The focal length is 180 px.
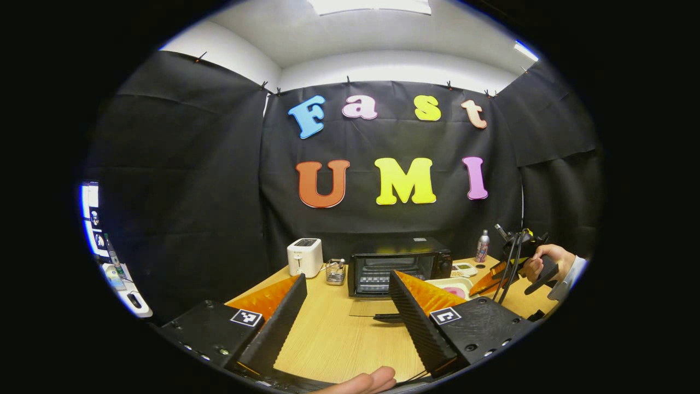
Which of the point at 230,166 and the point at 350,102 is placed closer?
the point at 230,166

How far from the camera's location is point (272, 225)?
98.2 cm

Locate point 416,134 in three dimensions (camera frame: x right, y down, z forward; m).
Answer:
(0.410, -0.442, 0.906)

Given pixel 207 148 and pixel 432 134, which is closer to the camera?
pixel 207 148

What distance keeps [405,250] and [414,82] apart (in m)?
1.219

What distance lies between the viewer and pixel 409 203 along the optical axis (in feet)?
2.856

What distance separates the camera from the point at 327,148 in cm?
96.3

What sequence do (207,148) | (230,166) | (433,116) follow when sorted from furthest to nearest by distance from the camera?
(433,116) > (230,166) > (207,148)

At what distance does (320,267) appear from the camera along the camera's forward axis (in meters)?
0.758

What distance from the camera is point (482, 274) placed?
1.602ft

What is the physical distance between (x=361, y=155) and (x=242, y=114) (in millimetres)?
772

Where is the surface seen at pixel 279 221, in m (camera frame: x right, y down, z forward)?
(-0.401, 0.144, 0.977)

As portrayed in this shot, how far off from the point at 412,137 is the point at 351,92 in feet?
1.717

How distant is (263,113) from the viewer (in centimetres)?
96.1

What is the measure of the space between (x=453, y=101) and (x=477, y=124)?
0.249 m

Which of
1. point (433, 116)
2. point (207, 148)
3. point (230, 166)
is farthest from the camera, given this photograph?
point (433, 116)

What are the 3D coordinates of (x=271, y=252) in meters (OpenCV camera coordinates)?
(-0.474, 0.369, 0.978)

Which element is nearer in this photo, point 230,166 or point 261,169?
point 230,166

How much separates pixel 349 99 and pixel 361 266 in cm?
107.2

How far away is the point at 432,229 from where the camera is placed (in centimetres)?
82.6

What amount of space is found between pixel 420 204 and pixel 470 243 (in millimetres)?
410

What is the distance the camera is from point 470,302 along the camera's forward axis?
2.53 inches

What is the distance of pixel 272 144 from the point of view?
0.946 metres
